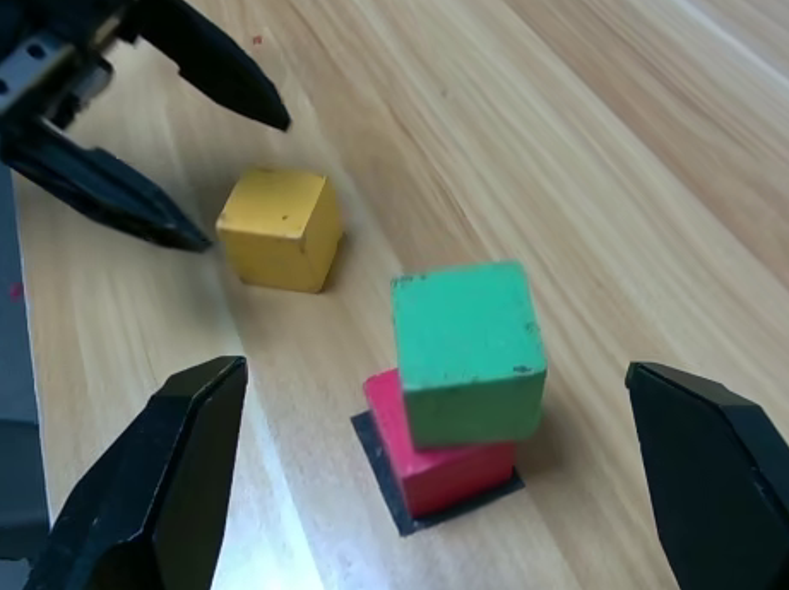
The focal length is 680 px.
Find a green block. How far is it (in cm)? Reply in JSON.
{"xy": [471, 359], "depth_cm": 19.0}
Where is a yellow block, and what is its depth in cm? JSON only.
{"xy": [278, 226], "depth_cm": 27.9}
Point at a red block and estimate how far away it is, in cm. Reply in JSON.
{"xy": [442, 477], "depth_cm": 22.5}
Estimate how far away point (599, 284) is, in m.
0.292
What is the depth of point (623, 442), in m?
0.251
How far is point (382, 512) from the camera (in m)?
0.248
